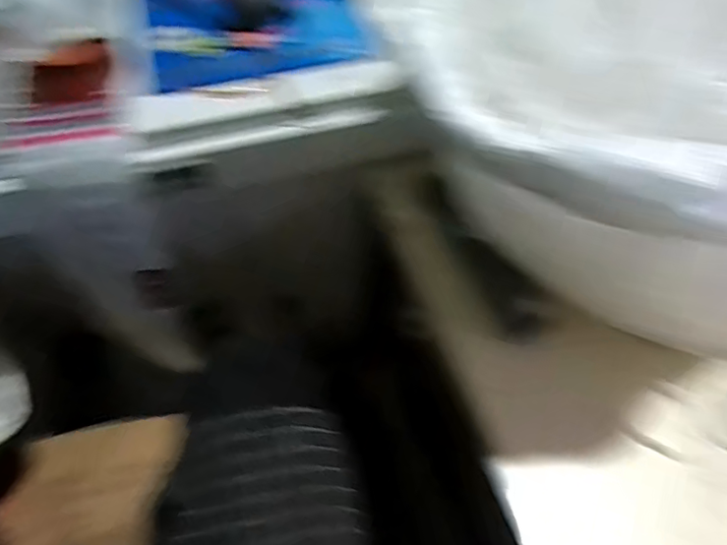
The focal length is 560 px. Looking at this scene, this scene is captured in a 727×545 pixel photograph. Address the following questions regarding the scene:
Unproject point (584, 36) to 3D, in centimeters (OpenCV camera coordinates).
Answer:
(12.8, -13.7, 31.9)

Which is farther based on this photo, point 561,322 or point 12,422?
point 12,422

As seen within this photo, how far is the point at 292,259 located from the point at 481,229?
1.078 feet

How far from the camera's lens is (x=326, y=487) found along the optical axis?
17.47 inches

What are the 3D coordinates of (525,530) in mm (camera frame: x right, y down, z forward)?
(149, 237, 537)

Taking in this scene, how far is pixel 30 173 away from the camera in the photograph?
0.477 m

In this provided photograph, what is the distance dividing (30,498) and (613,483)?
77.6 centimetres

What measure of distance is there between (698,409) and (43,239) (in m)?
0.636

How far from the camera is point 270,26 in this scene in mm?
606

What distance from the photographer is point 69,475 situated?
2.802 feet

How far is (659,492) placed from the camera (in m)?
0.528

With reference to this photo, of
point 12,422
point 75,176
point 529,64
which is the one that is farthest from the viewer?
point 12,422

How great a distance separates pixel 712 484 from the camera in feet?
1.685

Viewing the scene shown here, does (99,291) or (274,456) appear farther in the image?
(99,291)

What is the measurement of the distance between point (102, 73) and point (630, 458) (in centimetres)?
63.1

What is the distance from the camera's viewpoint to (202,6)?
2.013ft

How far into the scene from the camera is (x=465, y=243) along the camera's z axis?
21.81 inches

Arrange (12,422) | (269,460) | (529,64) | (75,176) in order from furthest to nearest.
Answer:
(12,422), (75,176), (269,460), (529,64)

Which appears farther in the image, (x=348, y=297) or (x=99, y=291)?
(x=348, y=297)

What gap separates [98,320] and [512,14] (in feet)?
2.486

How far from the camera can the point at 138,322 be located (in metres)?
0.629

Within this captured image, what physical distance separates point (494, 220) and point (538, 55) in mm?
199

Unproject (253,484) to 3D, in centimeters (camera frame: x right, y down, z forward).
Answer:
(-8.2, 15.6, 42.5)
